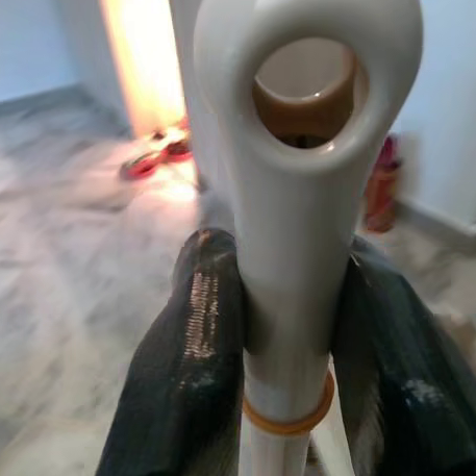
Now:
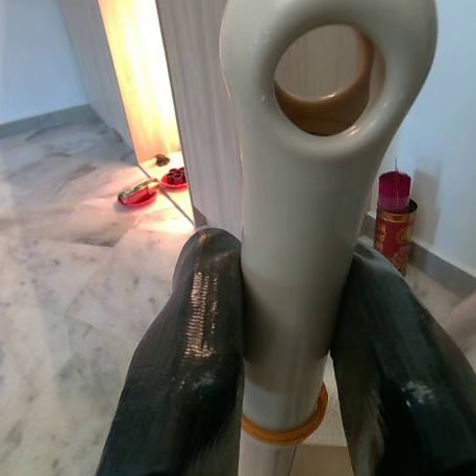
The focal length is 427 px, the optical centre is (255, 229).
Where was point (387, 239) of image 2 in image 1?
[377, 194]
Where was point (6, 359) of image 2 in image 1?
[35, 309]
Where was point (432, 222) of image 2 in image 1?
[416, 178]
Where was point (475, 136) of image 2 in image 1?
[453, 98]
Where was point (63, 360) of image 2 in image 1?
[88, 308]
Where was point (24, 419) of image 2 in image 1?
[60, 356]
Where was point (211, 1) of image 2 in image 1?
out of view
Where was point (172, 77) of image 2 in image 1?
[178, 49]
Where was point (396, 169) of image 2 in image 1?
hidden
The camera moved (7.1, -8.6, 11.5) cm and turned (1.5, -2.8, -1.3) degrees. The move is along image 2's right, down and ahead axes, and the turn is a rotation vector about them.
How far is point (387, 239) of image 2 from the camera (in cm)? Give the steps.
In image 1: (377, 194)
Lens distortion: small
Corrected for the turn = (377, 194) rotated by (-1.5, 2.8, 1.3) degrees = (400, 208)
Parallax in y = 208 − 239 = -31 px
Pixels from centre = 208 − 229 = -21 px
Depth = (focal length × move down − pixels from centre × move ahead) ÷ parallax = (427 × (-8.6) − (-21) × 11.5) ÷ (-31) = (-3672.2 − (-241.5)) ÷ (-31) = -3430.7 ÷ (-31) = 110.7 cm
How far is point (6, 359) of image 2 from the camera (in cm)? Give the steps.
In image 1: (35, 309)
Lens distortion: small
Corrected for the turn = (35, 309) rotated by (-1.5, 2.8, 1.3) degrees = (58, 314)
Parallax in x = 58 − 6 = 52 px
Pixels from centre = 58 − 255 = -197 px
Depth = (focal length × move right − pixels from centre × move ahead) ÷ parallax = (427 × 7.1 − (-197) × 11.5) ÷ 52 = (3031.7 − (-2265.5)) ÷ 52 = 5297.2 ÷ 52 = 101.9 cm
